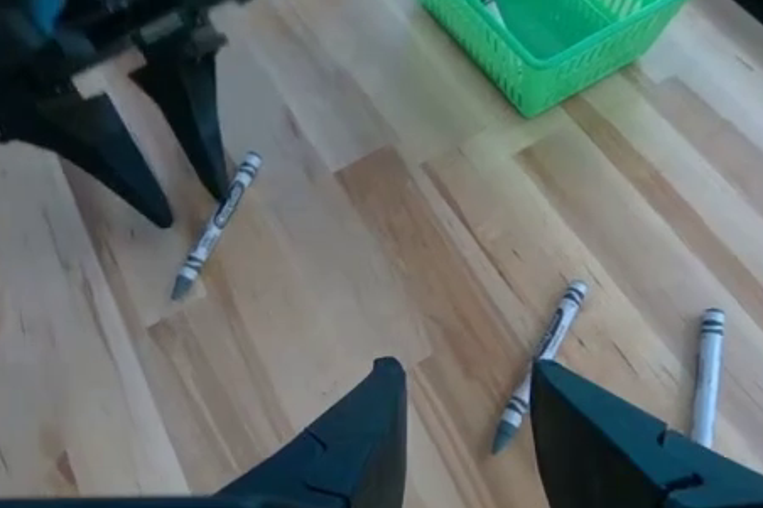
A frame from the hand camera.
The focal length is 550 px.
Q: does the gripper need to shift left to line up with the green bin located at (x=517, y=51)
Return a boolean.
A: false
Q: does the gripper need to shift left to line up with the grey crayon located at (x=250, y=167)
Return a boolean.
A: true
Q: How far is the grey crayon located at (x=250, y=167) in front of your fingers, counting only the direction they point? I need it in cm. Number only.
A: 21.5
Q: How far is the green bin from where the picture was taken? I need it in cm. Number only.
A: 26.6
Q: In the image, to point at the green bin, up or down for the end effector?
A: up
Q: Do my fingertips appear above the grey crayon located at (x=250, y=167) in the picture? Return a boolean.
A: false
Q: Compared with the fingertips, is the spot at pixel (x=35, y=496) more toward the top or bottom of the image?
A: bottom
